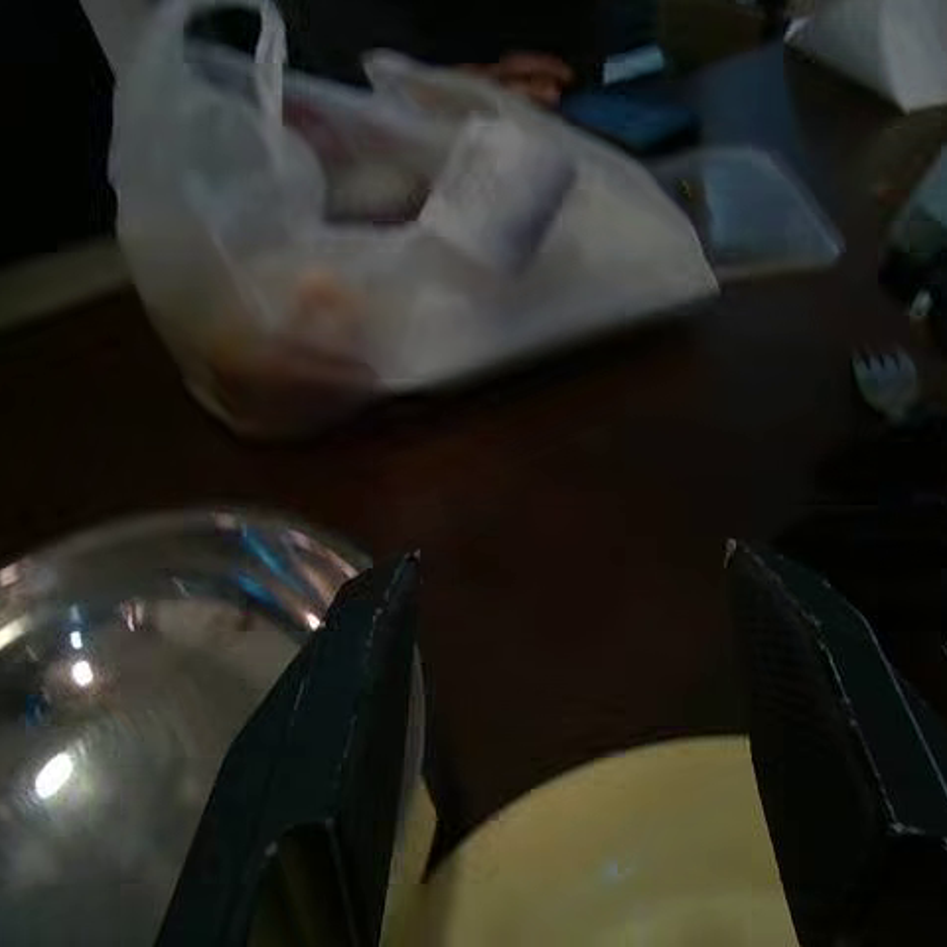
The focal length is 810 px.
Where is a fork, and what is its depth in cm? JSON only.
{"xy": [886, 381], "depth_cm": 35.0}
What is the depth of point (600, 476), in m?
0.34
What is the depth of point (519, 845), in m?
0.22
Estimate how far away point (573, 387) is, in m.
0.39
